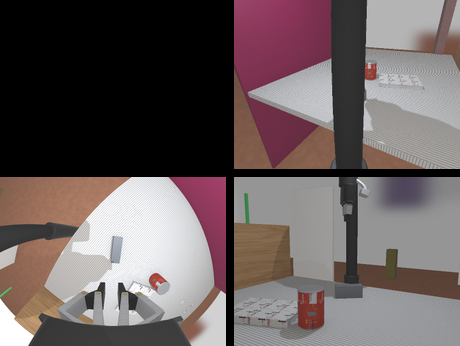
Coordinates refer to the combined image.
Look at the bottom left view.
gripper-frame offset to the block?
Right: 1.8 centimetres, up: 1.1 centimetres, forward: 25.9 centimetres
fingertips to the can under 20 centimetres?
No
